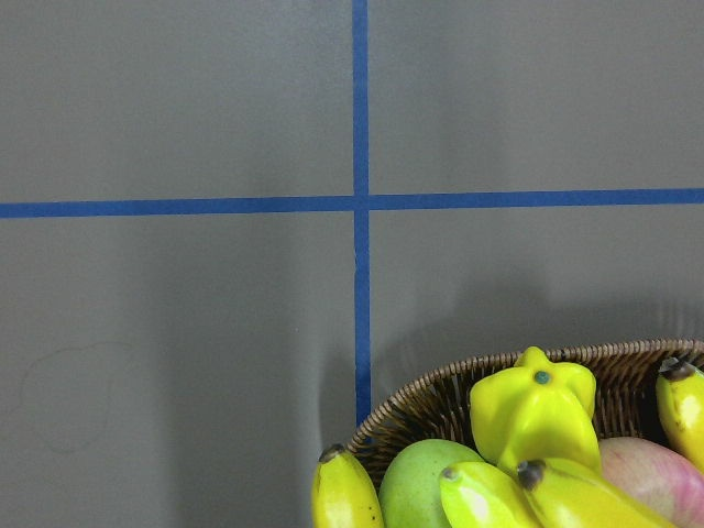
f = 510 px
| measured depth of the spot at pixel 353,304 | 335 mm |
| the spot at pixel 310,248 depth from viewpoint | 335 mm |
| viewer distance to the spot at pixel 550,91 | 333 mm |
| the spot at pixel 493,52 observed depth | 333 mm |
| the spot at pixel 215,345 distance to camera | 336 mm |
| lens-to-spot at pixel 215,409 distance | 336 mm |
| true distance the spot at pixel 550,91 to the spot at pixel 493,52 | 46 mm |
| the spot at pixel 353,451 camera distance | 293 mm |
